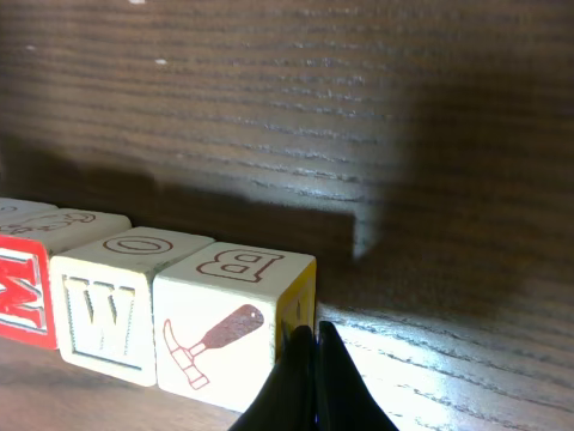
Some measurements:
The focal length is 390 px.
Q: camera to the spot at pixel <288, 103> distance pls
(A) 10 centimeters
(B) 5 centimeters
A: (A) 10 centimeters
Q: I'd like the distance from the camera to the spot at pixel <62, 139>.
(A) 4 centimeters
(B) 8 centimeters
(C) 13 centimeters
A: (C) 13 centimeters
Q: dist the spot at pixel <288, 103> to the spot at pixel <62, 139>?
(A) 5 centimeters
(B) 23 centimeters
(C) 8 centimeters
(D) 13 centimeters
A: (C) 8 centimeters
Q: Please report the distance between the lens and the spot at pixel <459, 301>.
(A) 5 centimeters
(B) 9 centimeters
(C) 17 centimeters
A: (B) 9 centimeters
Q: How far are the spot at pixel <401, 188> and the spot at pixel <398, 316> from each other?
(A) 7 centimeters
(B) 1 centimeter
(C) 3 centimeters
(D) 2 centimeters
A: (C) 3 centimeters
